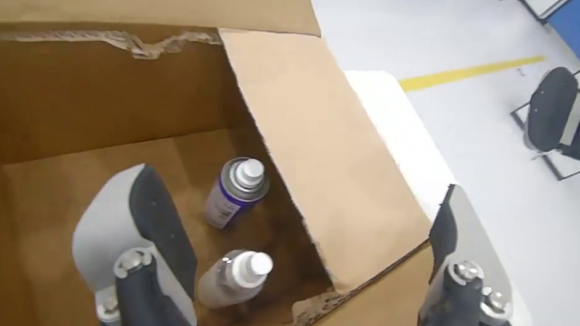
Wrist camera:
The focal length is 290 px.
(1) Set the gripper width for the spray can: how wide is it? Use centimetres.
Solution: 4.1 cm
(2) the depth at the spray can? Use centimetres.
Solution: 25.8 cm
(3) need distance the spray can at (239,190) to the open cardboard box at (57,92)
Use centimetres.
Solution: 16.2 cm
